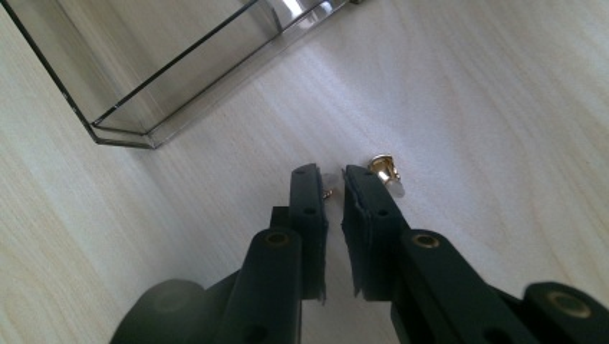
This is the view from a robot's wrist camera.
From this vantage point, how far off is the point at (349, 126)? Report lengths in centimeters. Estimated at 11.8 centimeters.
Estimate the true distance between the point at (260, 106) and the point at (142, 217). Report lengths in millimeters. 63 millimeters or so.
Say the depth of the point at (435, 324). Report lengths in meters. It's about 0.052 meters away.
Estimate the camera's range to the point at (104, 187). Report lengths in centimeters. 12.1 centimeters.
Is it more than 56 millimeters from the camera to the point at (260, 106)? yes
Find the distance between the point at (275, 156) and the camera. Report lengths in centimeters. Depth: 11.9 centimeters.
